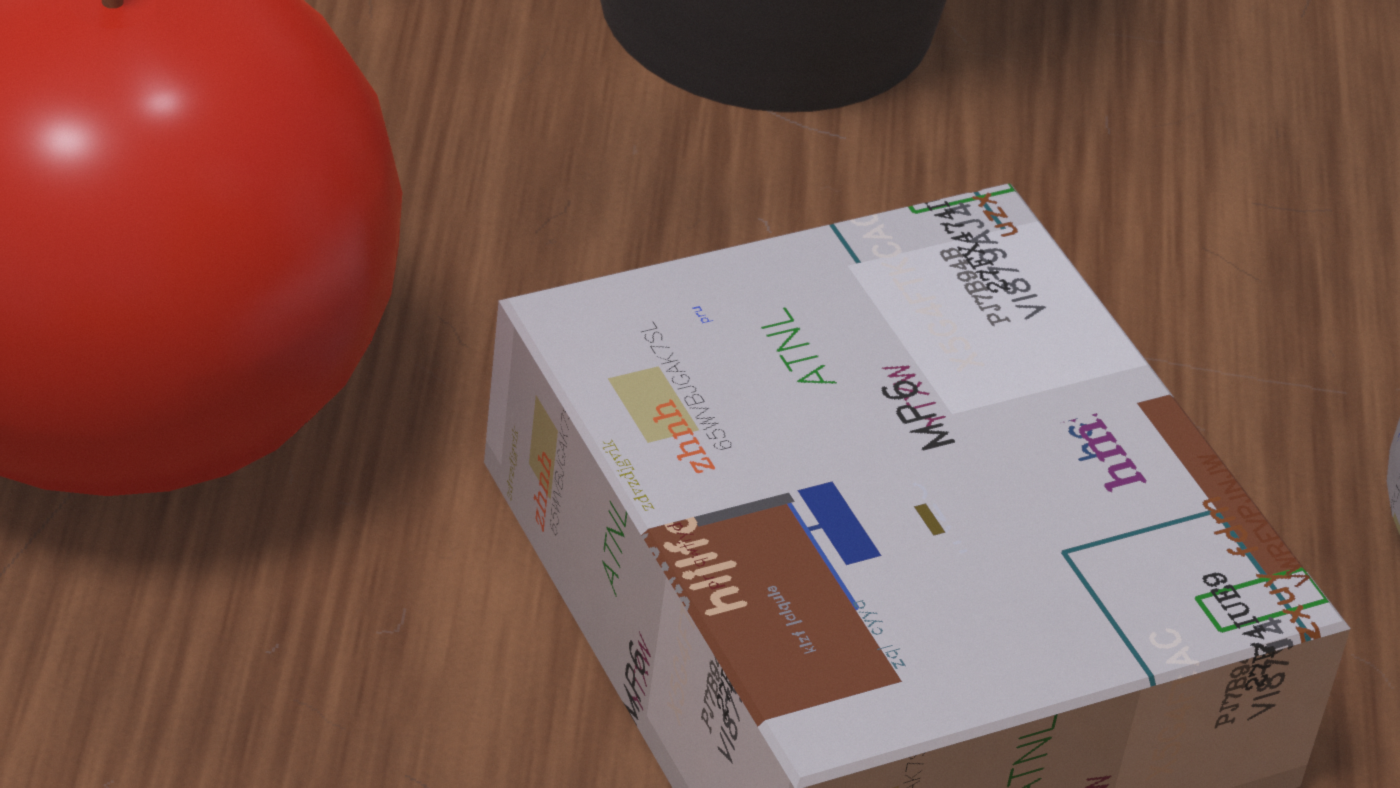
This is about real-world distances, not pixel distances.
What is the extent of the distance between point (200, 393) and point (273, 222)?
0.070 ft

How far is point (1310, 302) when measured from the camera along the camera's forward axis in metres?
0.519

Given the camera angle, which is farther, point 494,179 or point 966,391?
point 494,179

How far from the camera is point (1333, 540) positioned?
0.486 meters

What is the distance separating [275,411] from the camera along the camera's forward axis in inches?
17.57

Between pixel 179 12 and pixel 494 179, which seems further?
pixel 494 179

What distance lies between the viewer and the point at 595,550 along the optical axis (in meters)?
0.449

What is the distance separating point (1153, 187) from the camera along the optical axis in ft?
1.752

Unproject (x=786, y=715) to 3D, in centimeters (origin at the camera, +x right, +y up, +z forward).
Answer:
(0.9, -3.5, 41.5)

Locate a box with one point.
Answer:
(901, 520)

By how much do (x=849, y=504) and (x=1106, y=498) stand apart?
0.031 metres

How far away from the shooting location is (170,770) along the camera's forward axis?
438mm

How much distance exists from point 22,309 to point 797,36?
13.8 cm

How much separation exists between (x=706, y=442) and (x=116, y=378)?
68 millimetres

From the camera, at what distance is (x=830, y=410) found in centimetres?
45.1

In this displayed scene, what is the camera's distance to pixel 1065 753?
427 millimetres

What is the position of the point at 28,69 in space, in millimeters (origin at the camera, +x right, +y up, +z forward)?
(-75, 36, 430)

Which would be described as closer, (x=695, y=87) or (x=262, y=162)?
(x=262, y=162)
